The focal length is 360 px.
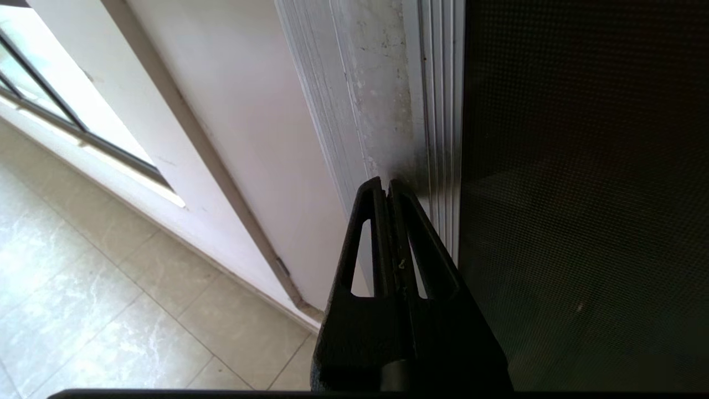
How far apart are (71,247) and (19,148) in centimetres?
180.0

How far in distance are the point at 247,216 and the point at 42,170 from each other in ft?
9.206

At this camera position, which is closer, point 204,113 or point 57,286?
point 204,113

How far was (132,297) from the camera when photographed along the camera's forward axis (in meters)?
1.758

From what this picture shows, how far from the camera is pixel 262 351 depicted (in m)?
1.420

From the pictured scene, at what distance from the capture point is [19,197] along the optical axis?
8.616ft

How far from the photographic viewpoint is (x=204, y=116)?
2.376 feet

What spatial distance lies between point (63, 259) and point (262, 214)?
1849 mm

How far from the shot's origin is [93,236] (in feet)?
6.985

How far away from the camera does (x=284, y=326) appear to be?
1.463 metres

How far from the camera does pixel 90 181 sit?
8.269 ft

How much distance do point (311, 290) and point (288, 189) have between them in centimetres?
50.0

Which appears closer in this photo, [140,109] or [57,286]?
[140,109]

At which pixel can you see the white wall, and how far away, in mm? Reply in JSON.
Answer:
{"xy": [248, 111], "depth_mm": 596}

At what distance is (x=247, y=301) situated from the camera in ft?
5.182

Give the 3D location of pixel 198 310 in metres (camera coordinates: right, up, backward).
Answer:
(-0.703, -0.478, -1.618)

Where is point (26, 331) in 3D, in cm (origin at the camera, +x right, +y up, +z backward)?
(-162.1, -63.0, -178.3)

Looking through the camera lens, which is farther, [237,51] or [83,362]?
[83,362]

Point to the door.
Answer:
[582, 193]
